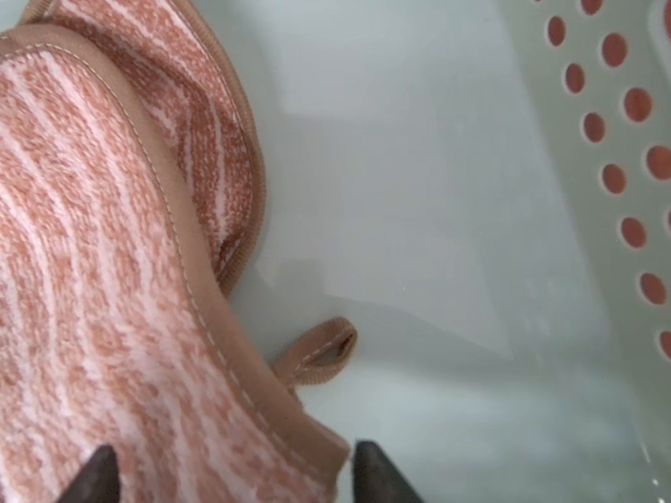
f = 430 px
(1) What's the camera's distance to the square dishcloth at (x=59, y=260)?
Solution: 10.9 cm
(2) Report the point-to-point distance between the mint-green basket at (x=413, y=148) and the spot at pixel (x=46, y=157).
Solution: 12.0 cm
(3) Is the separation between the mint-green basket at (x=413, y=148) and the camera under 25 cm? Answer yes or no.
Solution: yes
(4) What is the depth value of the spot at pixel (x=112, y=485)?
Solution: 8.5 cm
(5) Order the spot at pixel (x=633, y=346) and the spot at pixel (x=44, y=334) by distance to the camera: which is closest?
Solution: the spot at pixel (x=44, y=334)
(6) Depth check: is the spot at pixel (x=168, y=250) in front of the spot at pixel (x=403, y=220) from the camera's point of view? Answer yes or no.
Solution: yes
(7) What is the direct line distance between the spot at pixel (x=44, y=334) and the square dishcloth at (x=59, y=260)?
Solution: 2.0 cm
